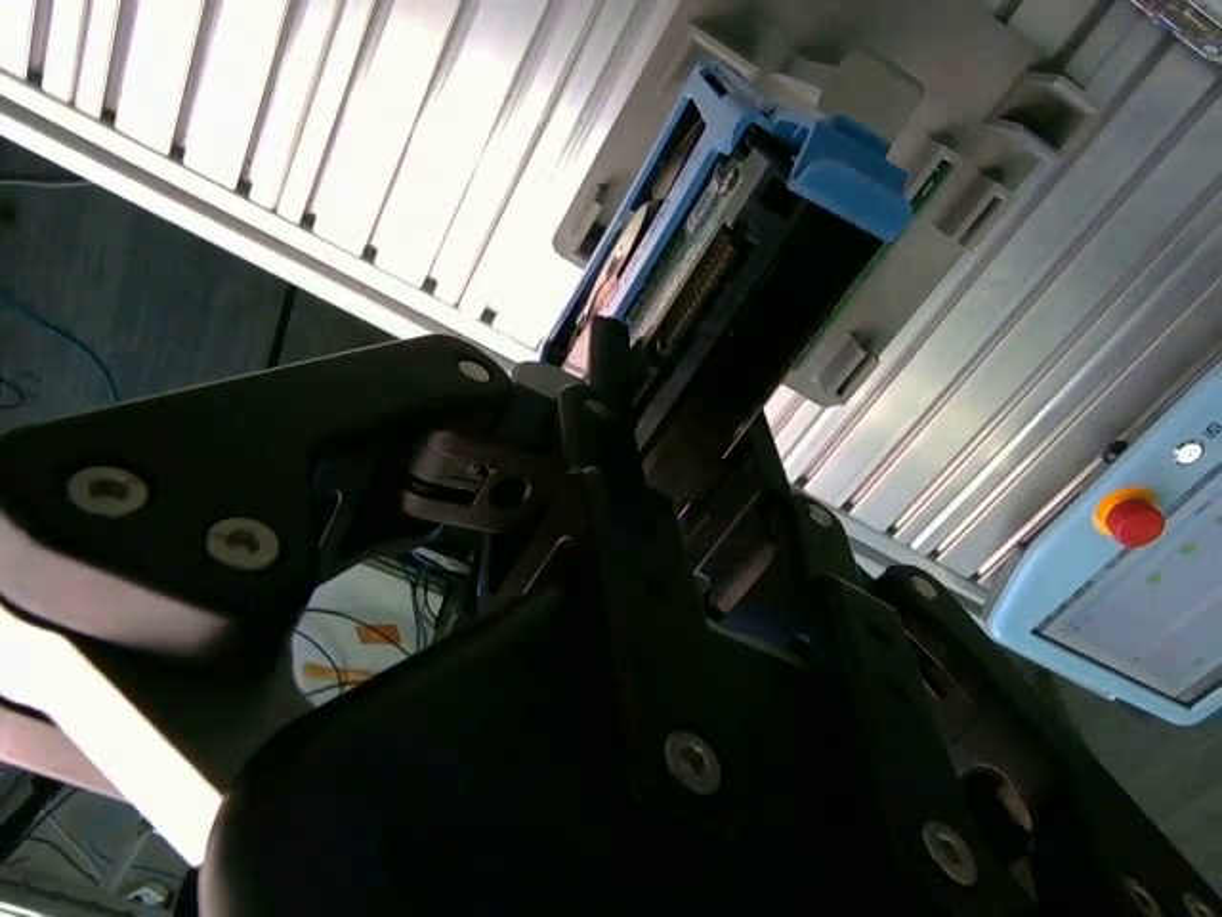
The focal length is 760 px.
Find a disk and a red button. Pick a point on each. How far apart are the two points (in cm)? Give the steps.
Disk: at (755, 230), depth ≈ 12.3 cm
Red button: at (1137, 518), depth ≈ 45.5 cm
Offset across the image ≈ 30.6 cm
Depth offset = 45.5 − 12.3 = 33.2 cm
Total distance = √(offset across the image² + depth offset²) = √(30.6² + 33.2²) = 45.2 cm
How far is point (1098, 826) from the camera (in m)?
0.09
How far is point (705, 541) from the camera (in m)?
0.14
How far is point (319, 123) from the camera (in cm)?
41.9
